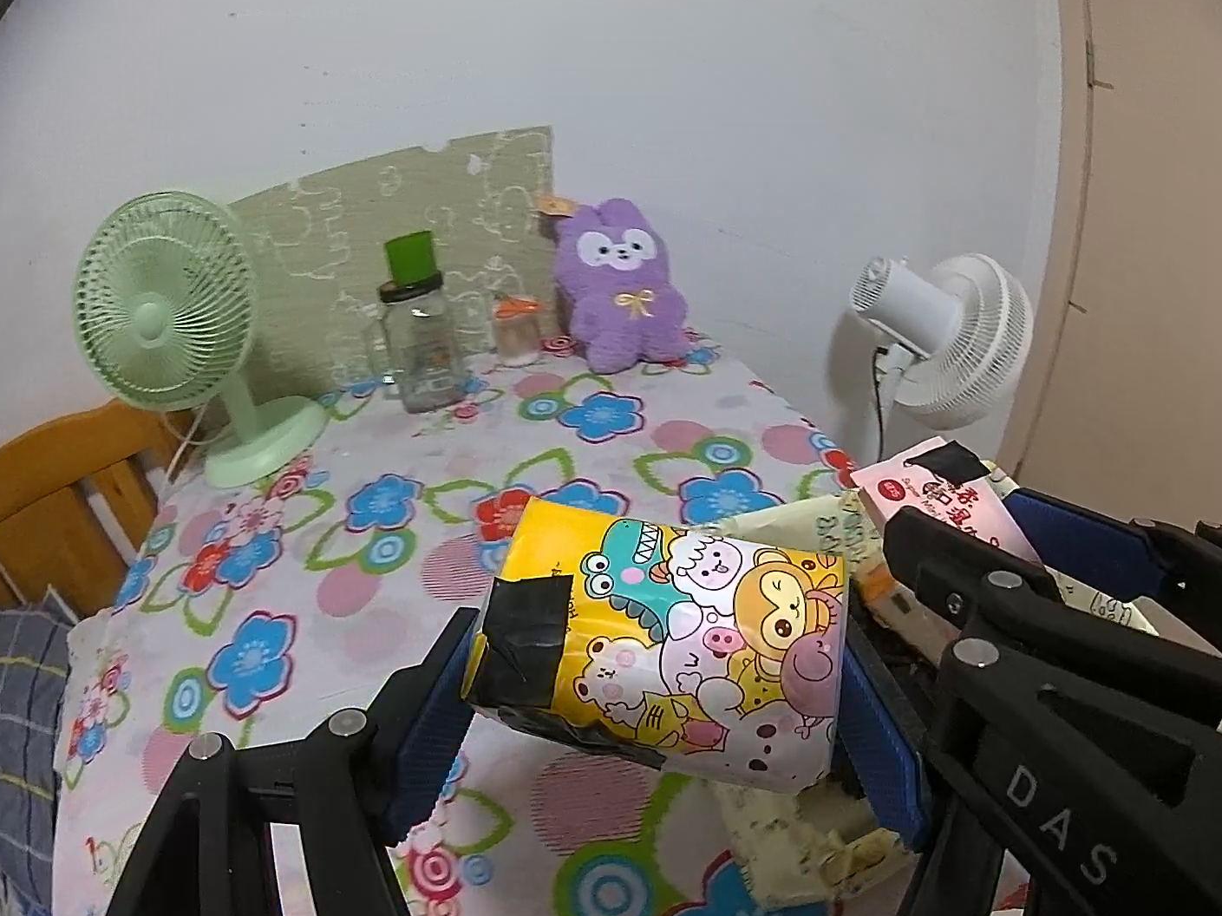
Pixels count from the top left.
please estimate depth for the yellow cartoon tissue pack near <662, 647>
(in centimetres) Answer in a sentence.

The yellow cartoon tissue pack near <662, 647> sits 10 centimetres from the camera.

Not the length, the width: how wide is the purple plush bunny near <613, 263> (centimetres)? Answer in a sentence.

The width of the purple plush bunny near <613, 263> is 12 centimetres.

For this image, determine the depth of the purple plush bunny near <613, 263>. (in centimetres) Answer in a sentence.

From the lens, the purple plush bunny near <613, 263> is about 56 centimetres away.

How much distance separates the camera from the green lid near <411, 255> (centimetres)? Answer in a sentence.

Seen from the camera, the green lid near <411, 255> lies at a depth of 45 centimetres.

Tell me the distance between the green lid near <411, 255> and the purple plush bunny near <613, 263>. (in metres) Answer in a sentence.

Between the green lid near <411, 255> and the purple plush bunny near <613, 263>, the distance is 0.22 metres.

